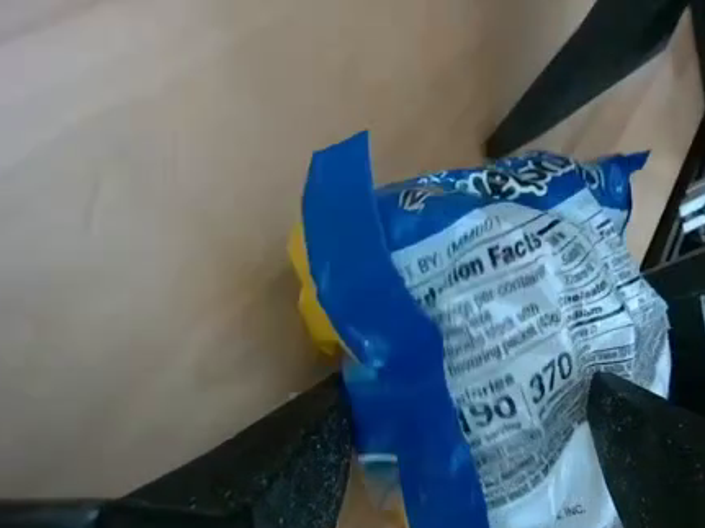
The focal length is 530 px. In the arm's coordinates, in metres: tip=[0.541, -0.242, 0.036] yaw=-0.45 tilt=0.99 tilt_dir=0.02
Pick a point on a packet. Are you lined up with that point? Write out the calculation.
Packet: at (476, 293)
Where the gripper would land if it went straight down: (470, 391)
Offset right in the picture ≈ -0.010 m
Offset up in the picture ≈ 0.019 m
Picture right, in the arm's axes = (cos(yaw), sin(yaw)) = (cos(-0.45), sin(-0.45)) = (0.900, -0.435)
Picture up, in the arm's axes = (-sin(yaw), cos(yaw)) = (0.435, 0.900)
Move = offset right × picture right + offset up × picture up = -0.010 × (0.900, -0.435) + 0.019 × (0.435, 0.900) = (-0.001, 0.021) m
Goal = tip + move = (0.541, -0.242) + (-0.001, 0.021) = (0.540, -0.221) m
Length of the move = √((-0.001)² + 0.021²) = 0.021 m
Lined up (within 0.02 m)? 0.021 ≥ 0.02, so no
